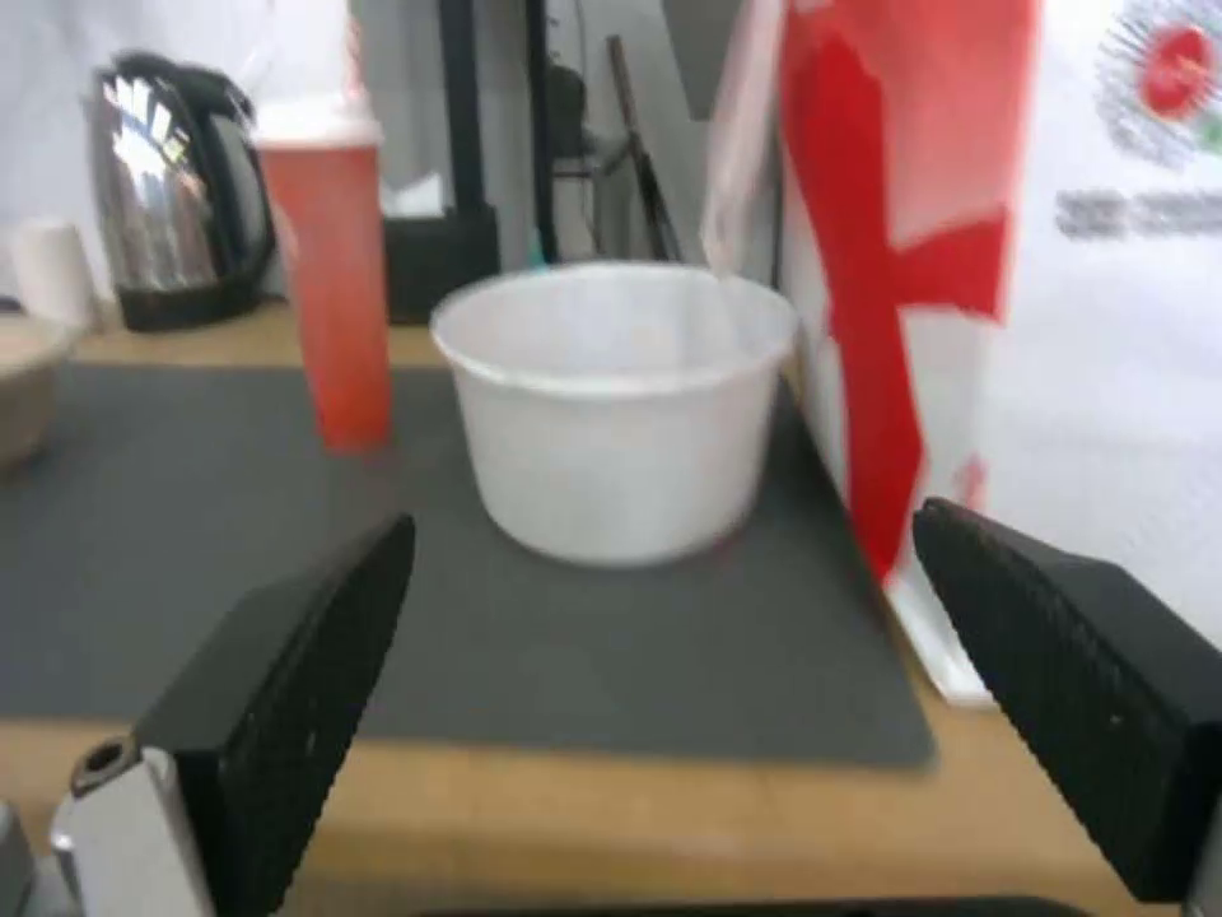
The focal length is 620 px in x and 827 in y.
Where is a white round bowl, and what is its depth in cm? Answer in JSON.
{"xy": [616, 410], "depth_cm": 31.0}
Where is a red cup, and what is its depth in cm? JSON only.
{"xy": [330, 283], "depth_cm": 44.1}
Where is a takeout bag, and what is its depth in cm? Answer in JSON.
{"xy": [1006, 293], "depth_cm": 22.9}
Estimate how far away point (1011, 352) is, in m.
0.235
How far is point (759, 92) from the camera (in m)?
0.286
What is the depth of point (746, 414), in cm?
34.7
